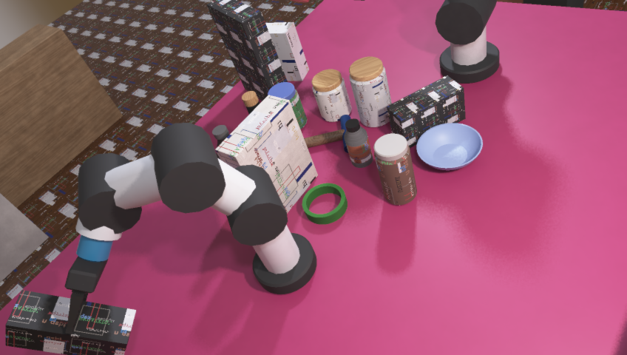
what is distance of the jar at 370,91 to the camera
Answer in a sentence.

The jar at 370,91 is at a depth of 1085 mm.

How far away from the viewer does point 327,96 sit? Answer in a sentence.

The camera sees point 327,96 at a depth of 1159 mm.

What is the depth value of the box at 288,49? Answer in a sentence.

Measured from the camera, the box at 288,49 is 1312 mm away.

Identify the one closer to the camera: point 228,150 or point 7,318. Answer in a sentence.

From the camera's viewpoint, the closer of point 228,150 and point 7,318 is point 228,150.

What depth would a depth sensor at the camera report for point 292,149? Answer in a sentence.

In this image, the depth of point 292,149 is roughly 1009 mm.

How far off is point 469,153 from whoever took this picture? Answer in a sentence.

The distance between the lens and point 469,153 is 1025 mm.

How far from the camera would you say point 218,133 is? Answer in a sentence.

The range from the camera to point 218,133 is 964 mm.

